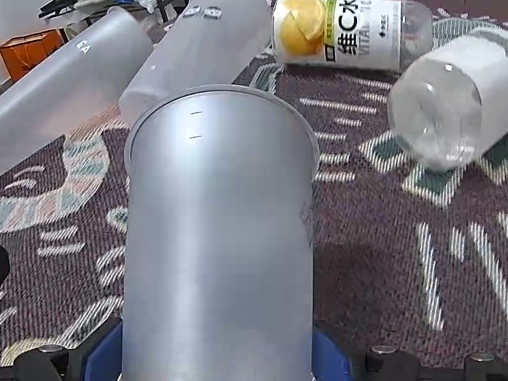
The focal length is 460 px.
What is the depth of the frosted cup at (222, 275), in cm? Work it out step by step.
Actual size ≈ 5.2 cm
Edge pixels: (125, 274), (312, 277)
Apparent size = sqrt((312 - 125)^2 + (277 - 274)^2) = 187 px
Distance from the camera = focal length * actual size / apparent size = 460 * 5.2 / 187 = 12.8 cm
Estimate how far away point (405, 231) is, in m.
0.225
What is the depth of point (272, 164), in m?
0.132
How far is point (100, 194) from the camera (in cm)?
31.0
